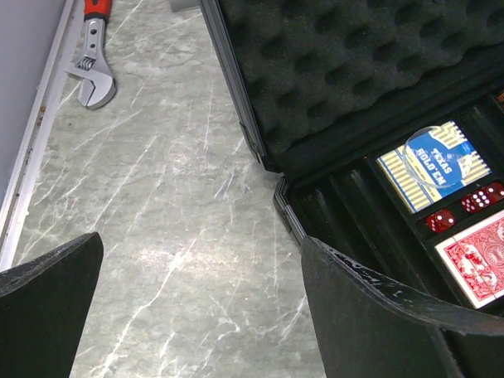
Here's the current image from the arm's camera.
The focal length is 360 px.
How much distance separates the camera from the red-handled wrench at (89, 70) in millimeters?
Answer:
about 440 mm
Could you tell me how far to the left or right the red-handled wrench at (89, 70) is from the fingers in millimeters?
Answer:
left 151 mm
